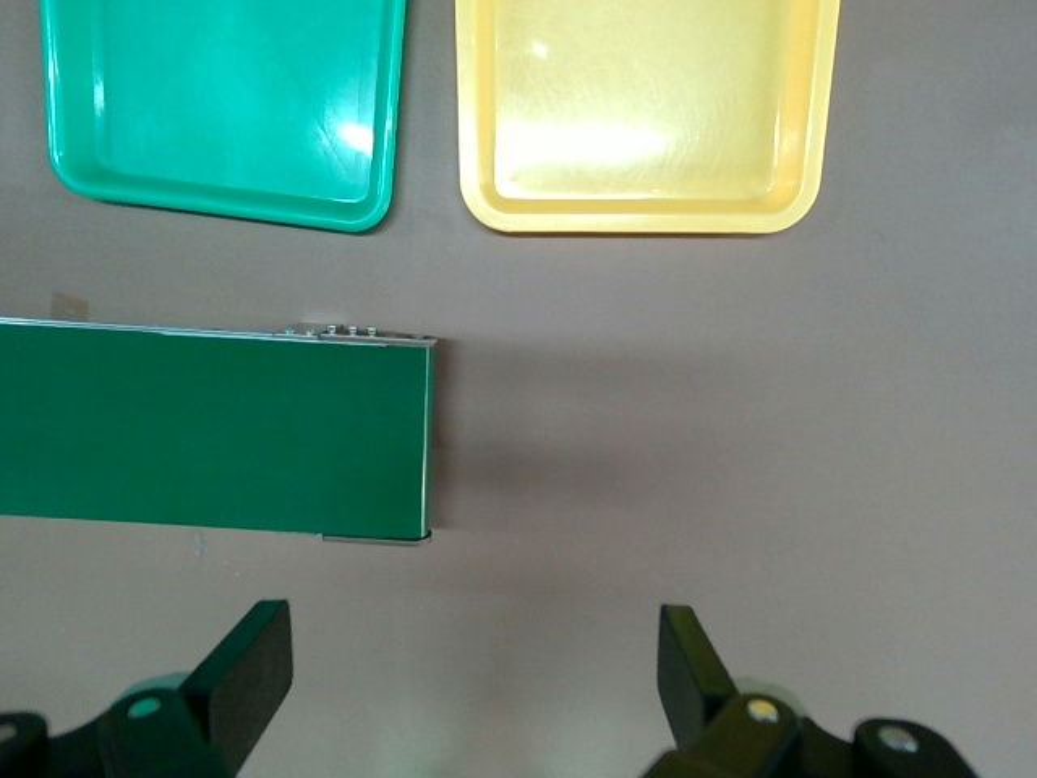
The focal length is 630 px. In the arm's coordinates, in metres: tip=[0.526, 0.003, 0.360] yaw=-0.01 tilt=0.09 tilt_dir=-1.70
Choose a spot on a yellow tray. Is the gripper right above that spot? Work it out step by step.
Yellow tray: at (650, 114)
Going straight down, the gripper lands at: (509, 373)
Error right in the picture ≈ 0.110 m
Error up in the picture ≈ 0.198 m
Picture right, in the arm's axes = (cos(yaw), sin(yaw)) = (cos(-0.01), sin(-0.01)) = (1.000, -0.010)
Picture up, in the arm's axes = (-sin(yaw), cos(yaw)) = (0.010, 1.000)
Move = error right × picture right + error up × picture up = 0.110 × (1.000, -0.010) + 0.198 × (0.010, 1.000) = (0.112, 0.197) m
New position = tip + move = (0.526, 0.003) + (0.112, 0.197) = (0.638, 0.200) m
Length of the move = √(0.112² + 0.197²) = 0.227 m
Lined up (within 0.02 m)? 0.227 ≥ 0.02, so no
